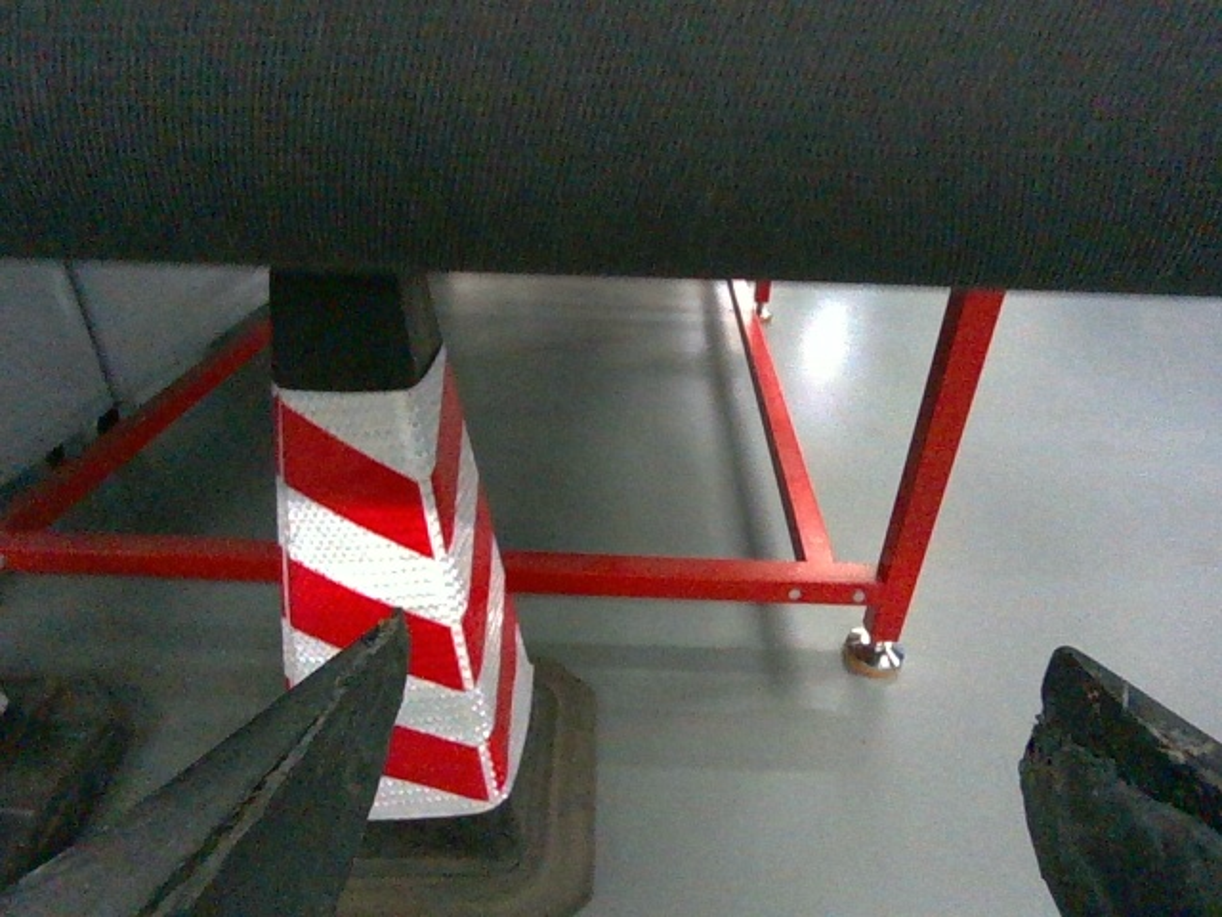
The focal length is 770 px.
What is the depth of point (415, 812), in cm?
69.5
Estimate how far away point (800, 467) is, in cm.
113.7
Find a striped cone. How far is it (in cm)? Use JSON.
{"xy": [384, 507], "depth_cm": 56.8}
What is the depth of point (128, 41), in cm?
12.3
